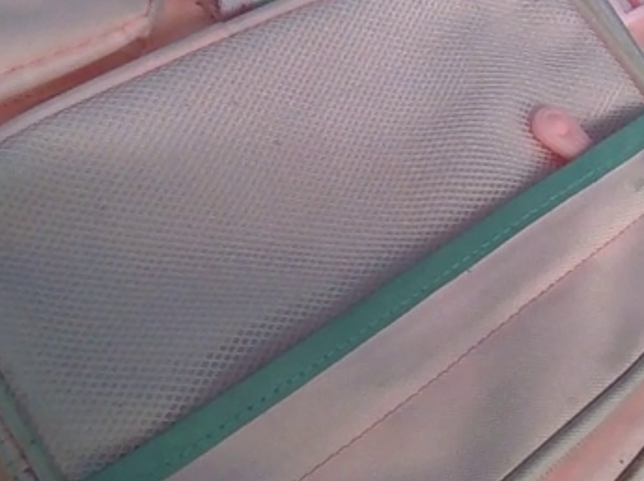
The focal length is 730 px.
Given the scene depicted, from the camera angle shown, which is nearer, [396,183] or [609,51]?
[396,183]

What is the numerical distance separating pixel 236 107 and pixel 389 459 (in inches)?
3.88

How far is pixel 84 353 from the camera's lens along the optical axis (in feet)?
0.543

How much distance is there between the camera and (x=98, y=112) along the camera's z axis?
0.590 ft

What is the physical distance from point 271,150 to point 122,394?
0.074 m

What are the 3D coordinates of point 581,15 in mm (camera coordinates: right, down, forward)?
(92, -79, 261)

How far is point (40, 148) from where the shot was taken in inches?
6.78

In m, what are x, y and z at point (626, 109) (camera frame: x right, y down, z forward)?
(0.101, -0.044, 0.242)

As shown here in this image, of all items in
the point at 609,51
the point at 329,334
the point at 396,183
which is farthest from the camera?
the point at 609,51

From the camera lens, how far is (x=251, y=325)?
0.171 m

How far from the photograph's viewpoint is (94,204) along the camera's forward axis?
0.569ft

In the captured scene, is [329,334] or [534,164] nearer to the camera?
[329,334]

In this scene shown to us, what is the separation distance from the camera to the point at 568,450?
179mm

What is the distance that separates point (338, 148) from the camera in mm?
202

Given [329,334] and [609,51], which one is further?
[609,51]

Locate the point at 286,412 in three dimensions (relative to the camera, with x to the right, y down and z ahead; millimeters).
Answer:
(-8, 40, 168)

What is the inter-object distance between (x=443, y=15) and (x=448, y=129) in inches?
1.67

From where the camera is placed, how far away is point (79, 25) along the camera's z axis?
188mm

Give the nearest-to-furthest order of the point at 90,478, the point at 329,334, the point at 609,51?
1. the point at 90,478
2. the point at 329,334
3. the point at 609,51

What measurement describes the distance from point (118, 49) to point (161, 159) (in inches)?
1.47

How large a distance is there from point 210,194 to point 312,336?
0.144ft

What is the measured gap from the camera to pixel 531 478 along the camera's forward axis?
6.81 inches
